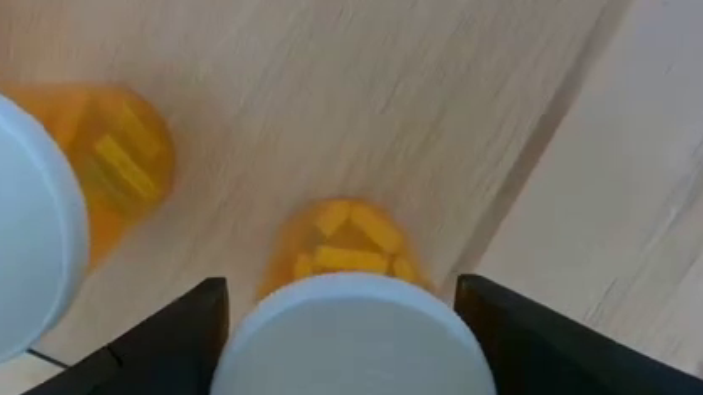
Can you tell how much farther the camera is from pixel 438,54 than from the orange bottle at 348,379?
Roughly 5.1 centimetres
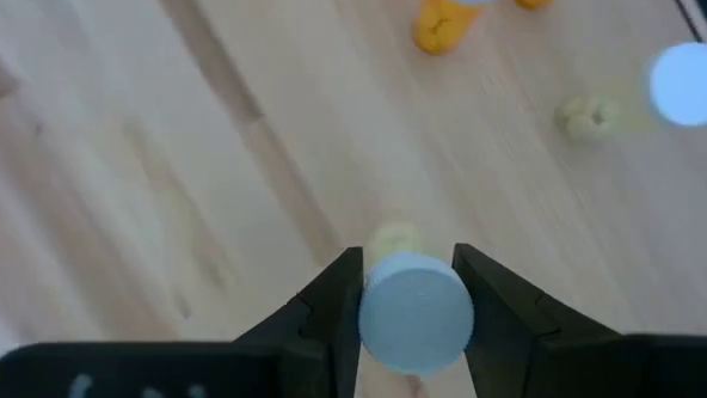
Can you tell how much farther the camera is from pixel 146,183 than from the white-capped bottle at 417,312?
Roughly 14.9 centimetres
